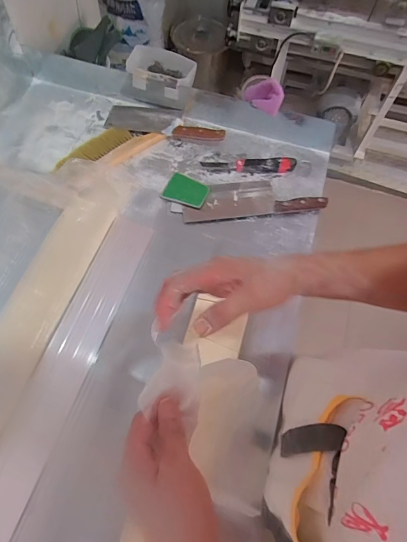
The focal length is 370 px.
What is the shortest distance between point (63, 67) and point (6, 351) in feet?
2.323

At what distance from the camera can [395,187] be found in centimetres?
214.5

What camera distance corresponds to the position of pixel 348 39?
4.757 ft

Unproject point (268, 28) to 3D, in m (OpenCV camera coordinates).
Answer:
(0.258, -0.972, 1.470)

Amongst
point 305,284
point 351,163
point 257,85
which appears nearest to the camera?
point 305,284

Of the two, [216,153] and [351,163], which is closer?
[216,153]

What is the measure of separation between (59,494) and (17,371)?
0.788 ft

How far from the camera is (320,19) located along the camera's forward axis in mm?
1412

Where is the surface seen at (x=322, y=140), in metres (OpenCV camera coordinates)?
(0.307, -0.339, 0.959)

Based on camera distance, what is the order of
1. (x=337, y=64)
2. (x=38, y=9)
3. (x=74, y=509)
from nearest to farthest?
1. (x=74, y=509)
2. (x=38, y=9)
3. (x=337, y=64)

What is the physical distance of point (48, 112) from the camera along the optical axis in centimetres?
92.4

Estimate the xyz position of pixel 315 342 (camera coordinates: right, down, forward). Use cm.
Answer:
(26.3, 16.7, 87.6)

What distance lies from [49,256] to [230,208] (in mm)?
406

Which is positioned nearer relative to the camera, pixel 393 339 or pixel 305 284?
pixel 305 284

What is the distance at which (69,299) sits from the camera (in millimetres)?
729

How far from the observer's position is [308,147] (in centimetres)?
95.9

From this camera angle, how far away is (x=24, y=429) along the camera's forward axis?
0.690 meters

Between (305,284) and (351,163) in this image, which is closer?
(305,284)

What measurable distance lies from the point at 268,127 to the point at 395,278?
2.157 feet

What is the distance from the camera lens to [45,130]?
2.975 feet

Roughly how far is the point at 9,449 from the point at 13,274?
12.88 inches

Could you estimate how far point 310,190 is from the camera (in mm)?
891

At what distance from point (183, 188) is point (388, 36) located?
1.198 m
